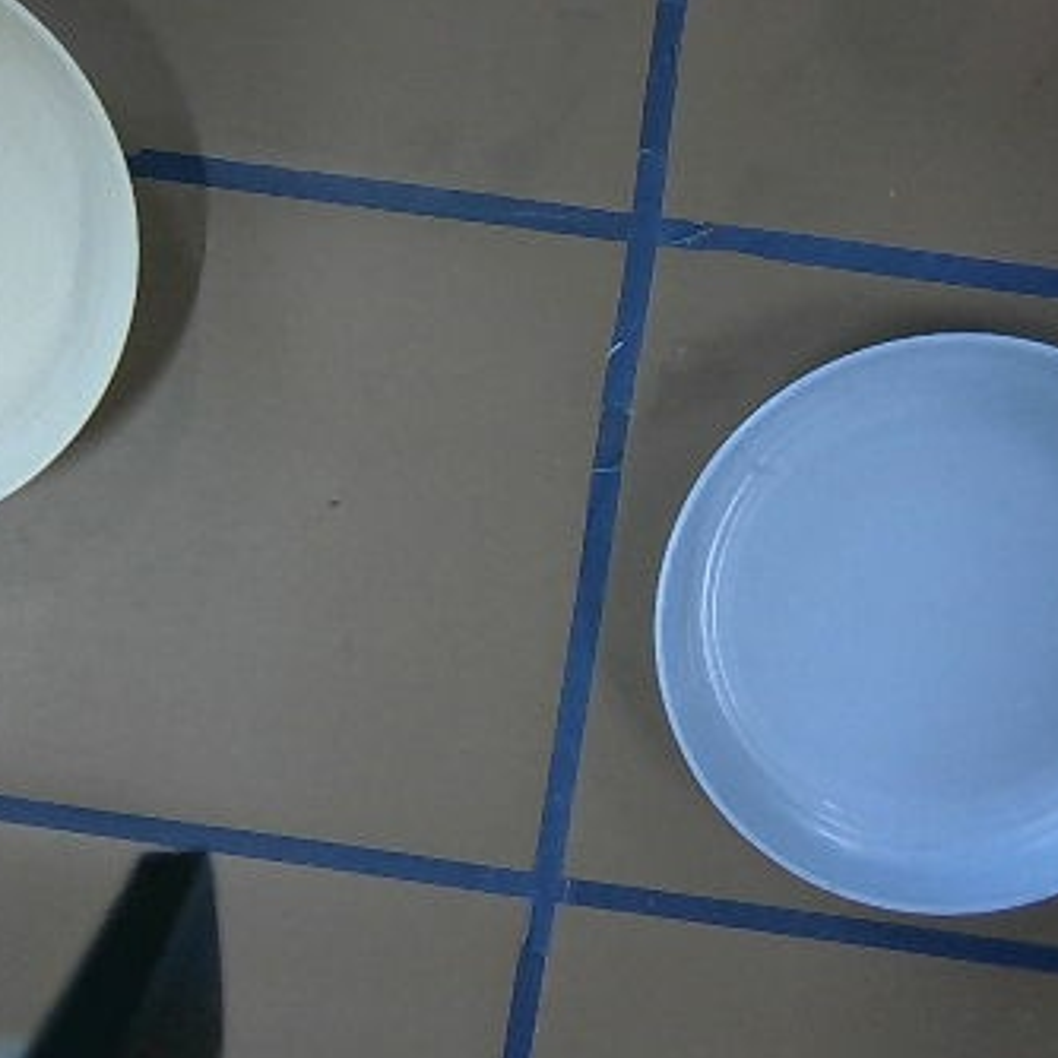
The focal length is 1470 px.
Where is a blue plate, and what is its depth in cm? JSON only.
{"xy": [955, 609], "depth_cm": 51.8}
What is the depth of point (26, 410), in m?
0.506
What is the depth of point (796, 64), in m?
0.499
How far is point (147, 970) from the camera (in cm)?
12.2
